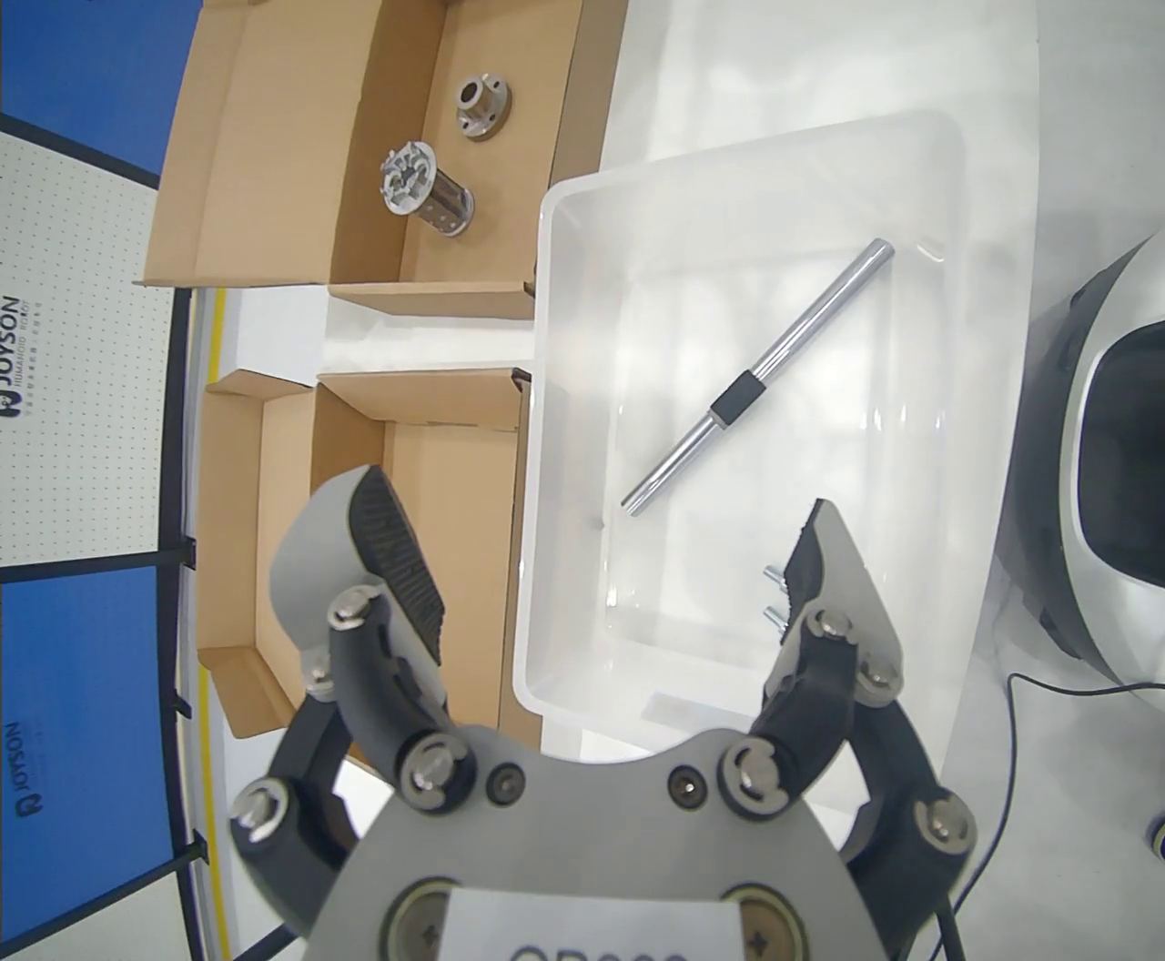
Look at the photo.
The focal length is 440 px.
The physical width of the hub comes out to forty-two millimetres.
The straight-line distance between the slotted cylinder at (424, 186) and the rod at (761, 375) is two hundred seventy-four millimetres.
The depth of the rod is two hundred sixty-seven millimetres.
The slotted cylinder has a depth from the camera of three hundred ten millimetres.
